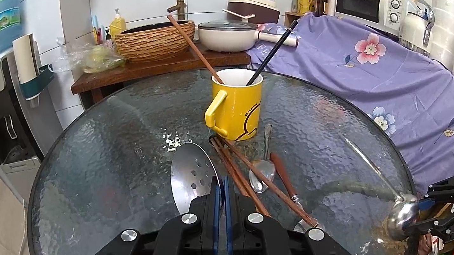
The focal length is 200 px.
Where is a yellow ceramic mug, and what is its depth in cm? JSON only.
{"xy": [233, 112], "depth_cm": 30.5}
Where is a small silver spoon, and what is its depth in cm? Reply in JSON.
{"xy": [264, 165], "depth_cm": 27.5}
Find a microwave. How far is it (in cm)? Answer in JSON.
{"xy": [353, 2], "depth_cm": 70.5}
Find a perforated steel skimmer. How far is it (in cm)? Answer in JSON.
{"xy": [192, 169], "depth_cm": 13.5}
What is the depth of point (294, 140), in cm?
34.2
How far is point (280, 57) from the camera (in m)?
0.798
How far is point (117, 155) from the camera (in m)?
0.309
